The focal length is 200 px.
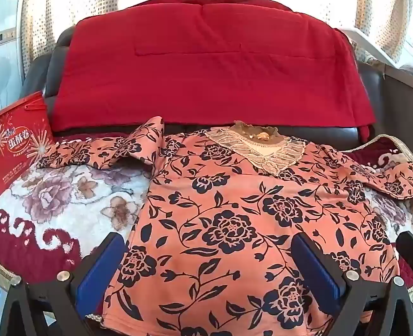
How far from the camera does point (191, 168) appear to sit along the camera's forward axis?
0.399m

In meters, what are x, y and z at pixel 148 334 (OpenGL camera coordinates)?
(-0.072, -0.202, -0.165)

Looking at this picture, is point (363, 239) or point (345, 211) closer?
point (363, 239)

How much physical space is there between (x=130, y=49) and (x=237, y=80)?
0.389 m

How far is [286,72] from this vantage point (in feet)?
1.815

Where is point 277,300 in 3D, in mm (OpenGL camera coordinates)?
(87, -160, -186)

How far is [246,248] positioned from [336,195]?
0.222 meters

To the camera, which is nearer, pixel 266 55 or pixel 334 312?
pixel 334 312

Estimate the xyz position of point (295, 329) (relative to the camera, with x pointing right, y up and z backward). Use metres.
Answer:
(0.109, -0.194, -0.156)

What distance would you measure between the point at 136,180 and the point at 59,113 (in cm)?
49.0

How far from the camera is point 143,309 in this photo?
188 millimetres

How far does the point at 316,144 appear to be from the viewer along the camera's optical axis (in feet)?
1.683

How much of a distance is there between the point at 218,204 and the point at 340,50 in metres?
0.750

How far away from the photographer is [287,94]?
1.833 feet

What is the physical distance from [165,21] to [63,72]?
44.7cm

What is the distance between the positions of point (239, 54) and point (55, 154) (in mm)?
628

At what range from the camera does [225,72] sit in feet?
1.844

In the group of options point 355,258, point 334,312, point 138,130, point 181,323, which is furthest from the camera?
point 138,130

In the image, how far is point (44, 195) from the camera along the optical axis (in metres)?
0.298

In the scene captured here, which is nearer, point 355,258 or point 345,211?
point 355,258

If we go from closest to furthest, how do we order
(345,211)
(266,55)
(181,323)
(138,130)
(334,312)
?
1. (334,312)
2. (181,323)
3. (345,211)
4. (138,130)
5. (266,55)

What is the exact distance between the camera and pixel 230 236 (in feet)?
0.854

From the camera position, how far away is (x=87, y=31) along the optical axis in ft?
1.805
